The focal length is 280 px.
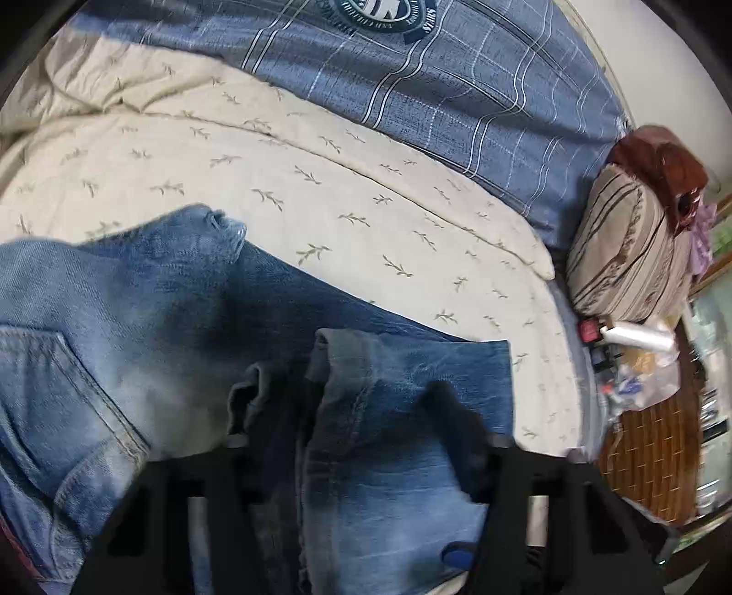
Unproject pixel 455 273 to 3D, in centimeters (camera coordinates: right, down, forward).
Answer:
(8.4, -3.7, 24.9)

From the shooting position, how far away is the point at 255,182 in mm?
173

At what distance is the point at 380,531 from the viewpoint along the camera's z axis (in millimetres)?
120

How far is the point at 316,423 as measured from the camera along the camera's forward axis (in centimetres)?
10.2

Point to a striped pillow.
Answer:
(627,256)

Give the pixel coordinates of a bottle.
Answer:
[636,334]

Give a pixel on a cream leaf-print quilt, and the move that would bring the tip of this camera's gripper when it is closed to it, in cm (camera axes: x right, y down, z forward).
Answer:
(320, 192), offset (-3.3, -12.8, 7.0)

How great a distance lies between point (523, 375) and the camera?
248mm

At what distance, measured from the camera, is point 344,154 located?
9.12 inches

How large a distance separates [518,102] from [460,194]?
0.594 ft

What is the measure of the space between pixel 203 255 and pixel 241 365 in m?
0.051

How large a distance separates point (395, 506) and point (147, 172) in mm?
262

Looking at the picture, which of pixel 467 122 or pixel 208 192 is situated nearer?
pixel 208 192

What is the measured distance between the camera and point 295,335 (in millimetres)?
130

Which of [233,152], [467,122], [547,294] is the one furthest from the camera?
[547,294]

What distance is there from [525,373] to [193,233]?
29.9cm

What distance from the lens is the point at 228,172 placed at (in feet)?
0.537

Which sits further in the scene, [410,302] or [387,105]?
[387,105]

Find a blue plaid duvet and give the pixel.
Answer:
[435, 83]

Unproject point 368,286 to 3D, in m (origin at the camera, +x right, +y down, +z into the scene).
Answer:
(0.003, -0.019, 0.188)

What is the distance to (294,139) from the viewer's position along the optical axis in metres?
0.210
